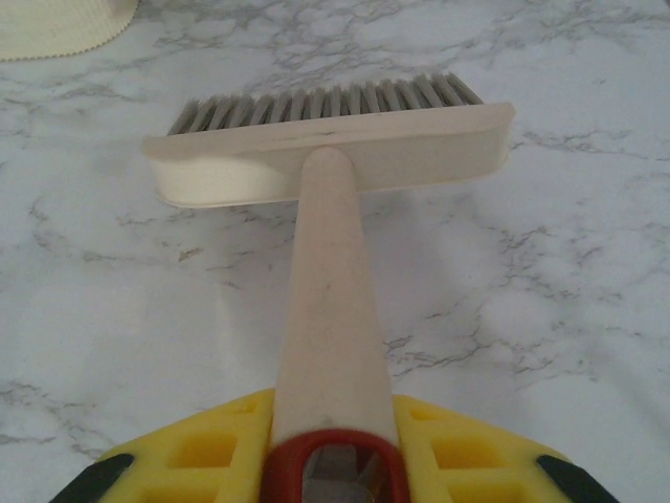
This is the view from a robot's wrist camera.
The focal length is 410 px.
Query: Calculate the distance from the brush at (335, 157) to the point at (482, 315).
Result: approximately 13.3cm
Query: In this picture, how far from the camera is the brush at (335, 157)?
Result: approximately 15.2cm
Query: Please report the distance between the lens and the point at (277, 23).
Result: approximately 33.8cm
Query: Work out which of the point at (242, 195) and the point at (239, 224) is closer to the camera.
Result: the point at (242, 195)
